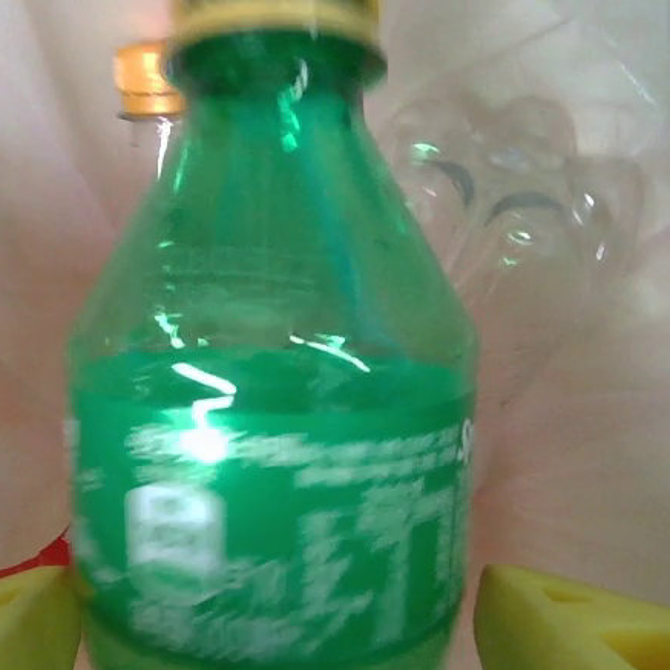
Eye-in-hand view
how much further does the gripper need to advance to be level with the orange cap @ 144,77
Report lengths in cm. Leave out the unit. 12
In the gripper's own coordinates, how far up or down is the green bottle @ 266,460 from its approach axis in cm? Leave out the unit. Positive means up. +3
The orange cap @ 144,77 is on the left or the right of the end effector? left
To aim at the orange cap @ 144,77, must I shift up or down in what my camera sees? up
